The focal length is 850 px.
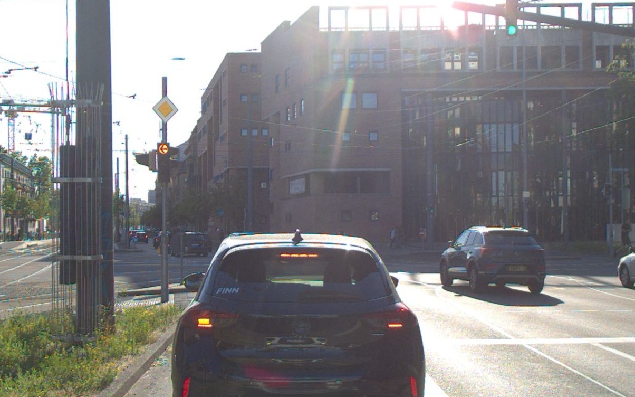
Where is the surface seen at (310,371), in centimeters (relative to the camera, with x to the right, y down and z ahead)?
(-4, 101, 520)

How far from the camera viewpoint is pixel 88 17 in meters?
10.7

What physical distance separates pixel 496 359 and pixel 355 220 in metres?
64.7

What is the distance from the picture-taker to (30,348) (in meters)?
9.51

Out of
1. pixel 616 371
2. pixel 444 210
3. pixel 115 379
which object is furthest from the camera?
pixel 444 210

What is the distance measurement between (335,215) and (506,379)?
217 feet

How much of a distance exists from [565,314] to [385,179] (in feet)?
202

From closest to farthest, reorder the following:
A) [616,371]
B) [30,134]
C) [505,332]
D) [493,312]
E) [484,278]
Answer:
1. [616,371]
2. [505,332]
3. [493,312]
4. [484,278]
5. [30,134]

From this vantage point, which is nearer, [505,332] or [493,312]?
[505,332]

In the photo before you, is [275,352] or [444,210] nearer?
[275,352]

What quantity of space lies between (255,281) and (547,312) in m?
11.2

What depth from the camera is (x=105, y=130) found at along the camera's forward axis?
35.0 feet

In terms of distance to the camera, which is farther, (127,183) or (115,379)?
(127,183)

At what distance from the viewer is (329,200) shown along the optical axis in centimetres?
7481

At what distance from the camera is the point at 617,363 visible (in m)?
9.84

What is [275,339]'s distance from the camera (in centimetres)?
522

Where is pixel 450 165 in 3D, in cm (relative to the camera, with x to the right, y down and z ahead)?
(1143, -268, 7343)

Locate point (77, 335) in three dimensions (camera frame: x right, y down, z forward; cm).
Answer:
(-293, 159, 1035)

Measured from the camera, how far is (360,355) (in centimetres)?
527

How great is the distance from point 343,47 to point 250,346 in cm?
7135

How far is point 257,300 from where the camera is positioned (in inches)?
213

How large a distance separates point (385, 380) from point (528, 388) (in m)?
3.47

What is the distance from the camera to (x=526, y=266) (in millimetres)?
20014
